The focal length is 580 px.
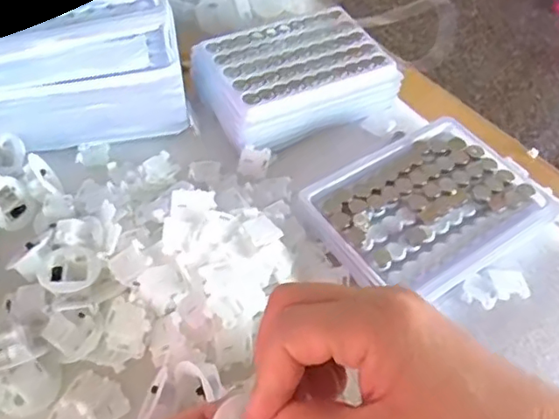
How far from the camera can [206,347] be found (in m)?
0.309

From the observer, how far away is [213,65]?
0.413 meters

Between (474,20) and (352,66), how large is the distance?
64.84 inches

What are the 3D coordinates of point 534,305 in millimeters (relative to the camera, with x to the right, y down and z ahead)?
(150, 56, 340)

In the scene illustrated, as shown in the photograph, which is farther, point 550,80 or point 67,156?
point 550,80

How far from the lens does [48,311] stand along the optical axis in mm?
304

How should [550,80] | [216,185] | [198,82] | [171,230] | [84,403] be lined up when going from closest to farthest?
[84,403]
[171,230]
[216,185]
[198,82]
[550,80]

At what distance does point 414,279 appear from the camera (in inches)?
12.63

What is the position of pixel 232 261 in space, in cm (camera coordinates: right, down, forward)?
(-2.6, 2.9, 32.2)

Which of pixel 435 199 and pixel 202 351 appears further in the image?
pixel 435 199

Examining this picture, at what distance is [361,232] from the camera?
0.333 metres

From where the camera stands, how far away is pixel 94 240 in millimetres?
338

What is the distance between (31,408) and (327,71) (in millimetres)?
281

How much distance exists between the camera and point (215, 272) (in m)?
0.317

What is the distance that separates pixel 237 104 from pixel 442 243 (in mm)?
163

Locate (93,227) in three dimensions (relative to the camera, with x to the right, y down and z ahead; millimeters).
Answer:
(-109, 11, 343)

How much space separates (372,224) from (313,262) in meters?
0.042

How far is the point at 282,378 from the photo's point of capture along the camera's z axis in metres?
0.216

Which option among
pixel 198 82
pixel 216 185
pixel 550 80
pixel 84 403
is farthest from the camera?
pixel 550 80

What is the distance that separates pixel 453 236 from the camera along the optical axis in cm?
34.0

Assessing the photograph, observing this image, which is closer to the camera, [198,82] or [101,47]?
[101,47]

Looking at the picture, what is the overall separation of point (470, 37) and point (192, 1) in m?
1.440

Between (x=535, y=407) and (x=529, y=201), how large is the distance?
18.7cm
